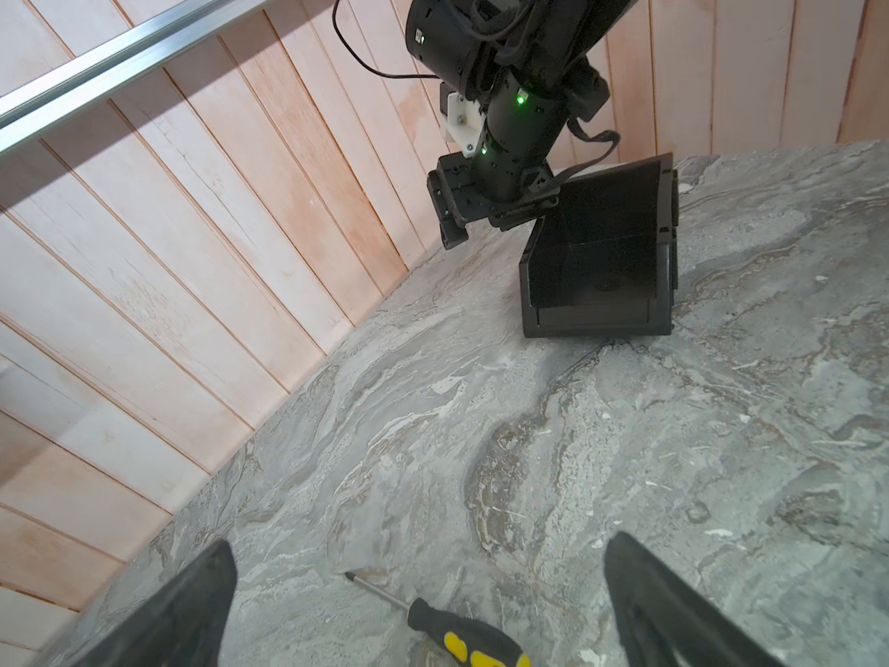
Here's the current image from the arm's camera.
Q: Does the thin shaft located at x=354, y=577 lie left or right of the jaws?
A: left
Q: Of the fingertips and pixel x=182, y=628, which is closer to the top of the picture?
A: the fingertips
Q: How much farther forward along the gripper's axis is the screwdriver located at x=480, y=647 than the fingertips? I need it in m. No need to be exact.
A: 0.06m
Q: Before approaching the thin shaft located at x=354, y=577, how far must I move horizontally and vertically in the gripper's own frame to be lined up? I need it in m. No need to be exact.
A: 0.05m to the left, 0.21m down
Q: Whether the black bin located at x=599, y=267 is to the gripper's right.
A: yes
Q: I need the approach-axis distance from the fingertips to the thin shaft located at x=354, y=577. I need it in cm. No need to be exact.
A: 13cm
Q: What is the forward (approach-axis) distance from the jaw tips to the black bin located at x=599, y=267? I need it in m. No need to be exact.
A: 0.34m
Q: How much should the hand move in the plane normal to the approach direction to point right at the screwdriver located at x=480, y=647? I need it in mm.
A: 34mm to the right, 160mm down
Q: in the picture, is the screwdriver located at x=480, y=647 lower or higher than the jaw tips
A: lower
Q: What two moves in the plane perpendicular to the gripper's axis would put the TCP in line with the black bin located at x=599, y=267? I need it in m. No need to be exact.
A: 0.19m to the right, 0.03m down
